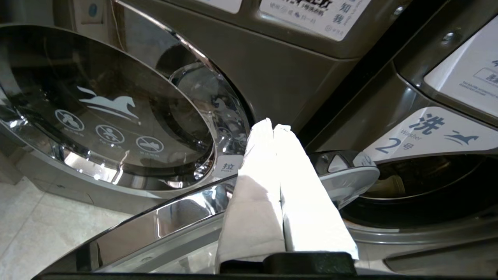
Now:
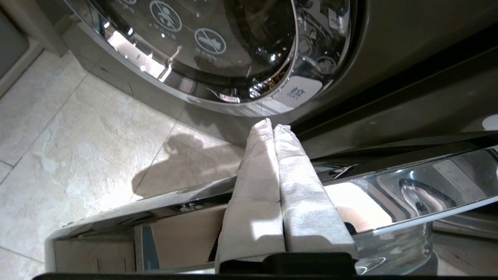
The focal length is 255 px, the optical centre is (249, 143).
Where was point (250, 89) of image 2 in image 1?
[194, 173]
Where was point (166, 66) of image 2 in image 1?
[117, 170]
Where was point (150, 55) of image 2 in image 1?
[102, 164]
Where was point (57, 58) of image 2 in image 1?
[11, 187]
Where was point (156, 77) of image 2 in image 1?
[110, 181]
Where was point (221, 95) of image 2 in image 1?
[171, 184]
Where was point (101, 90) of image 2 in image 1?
[60, 206]
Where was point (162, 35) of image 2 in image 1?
[112, 145]
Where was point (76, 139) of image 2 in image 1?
[34, 265]
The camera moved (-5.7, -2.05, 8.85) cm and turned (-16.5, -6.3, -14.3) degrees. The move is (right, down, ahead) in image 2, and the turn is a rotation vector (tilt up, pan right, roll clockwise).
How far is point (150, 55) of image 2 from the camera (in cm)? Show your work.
In image 1: (102, 164)
Lens distortion: small
Without the rotation = (102, 164) rotated by (16.5, 6.3, 14.3) degrees = (141, 58)
Disparity in x = 141 - 150 = -9 px, too small to triangulate
Depth ~ 52.5 cm
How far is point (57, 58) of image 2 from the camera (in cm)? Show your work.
In image 1: (11, 187)
Lens distortion: small
Without the rotation = (11, 187) rotated by (16.5, 6.3, 14.3) degrees = (59, 60)
Disparity in x = 59 - 57 = 2 px, too small to triangulate
Depth ~ 88.1 cm
